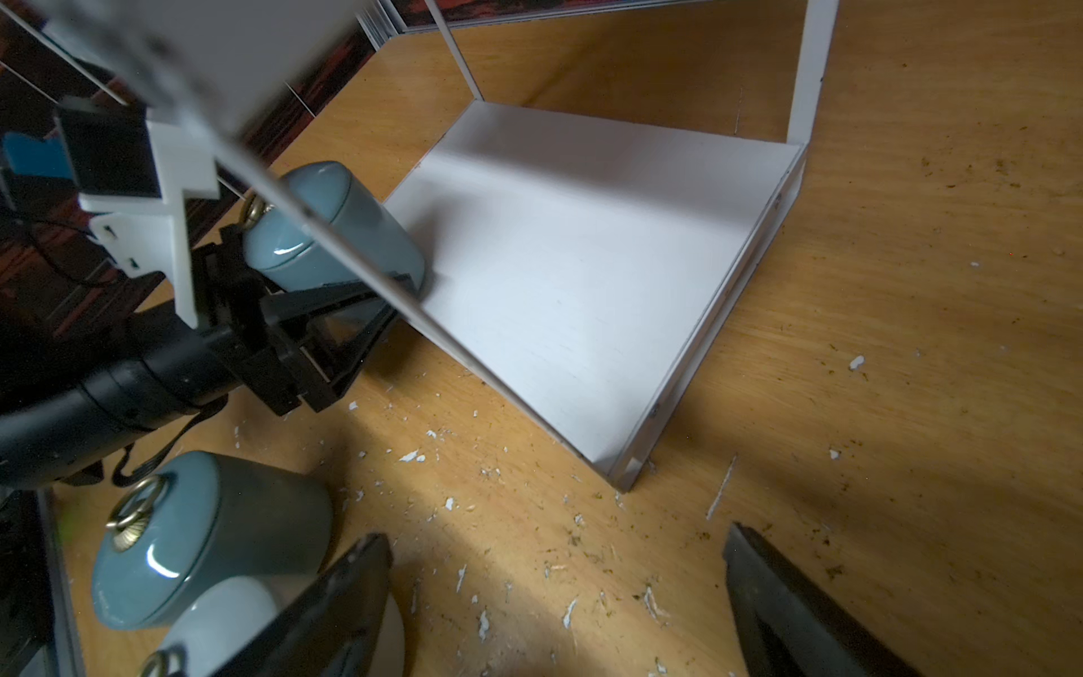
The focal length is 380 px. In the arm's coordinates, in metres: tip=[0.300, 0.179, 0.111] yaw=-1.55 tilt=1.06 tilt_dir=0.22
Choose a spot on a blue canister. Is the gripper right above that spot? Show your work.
Blue canister: pixel (220, 518)
Going straight down, the gripper lands at: (624, 570)
Error right in the picture ≈ -0.186 m
Error up in the picture ≈ 0.018 m
Picture right, in the arm's axes = (cos(yaw), sin(yaw)) = (cos(-1.55), sin(-1.55)) = (0.021, -1.000)
Picture up, in the arm's axes = (-sin(yaw), cos(yaw)) = (1.000, 0.021)
Move = error right × picture right + error up × picture up = -0.186 × (0.021, -1.000) + 0.018 × (1.000, 0.021) = (0.014, 0.186) m
Target = tip + move = (0.300, 0.179) + (0.014, 0.186) = (0.314, 0.365) m
Distance to move = √(0.014² + 0.186²) = 0.187 m
Lined up (within 0.02 m)? 0.187 ≥ 0.02, so no
